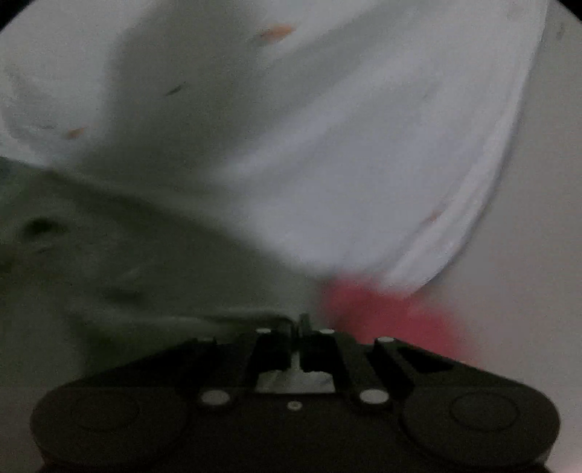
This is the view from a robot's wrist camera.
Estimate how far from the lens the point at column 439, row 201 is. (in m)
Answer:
~0.565 m.
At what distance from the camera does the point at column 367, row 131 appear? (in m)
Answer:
~0.498 m.
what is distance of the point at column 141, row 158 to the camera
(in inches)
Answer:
~20.2 in.
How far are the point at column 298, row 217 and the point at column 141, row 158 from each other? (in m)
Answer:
~0.393 m.
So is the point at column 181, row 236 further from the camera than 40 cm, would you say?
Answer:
Yes.
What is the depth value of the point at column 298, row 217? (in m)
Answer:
~0.614 m.
